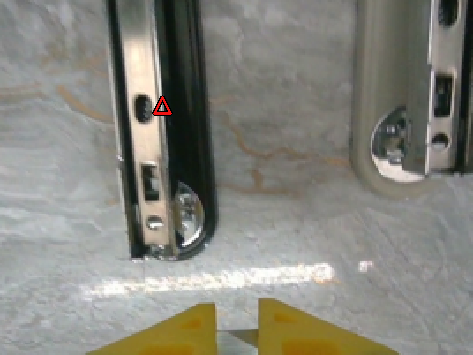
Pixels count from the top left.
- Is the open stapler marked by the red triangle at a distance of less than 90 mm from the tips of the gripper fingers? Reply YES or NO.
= YES
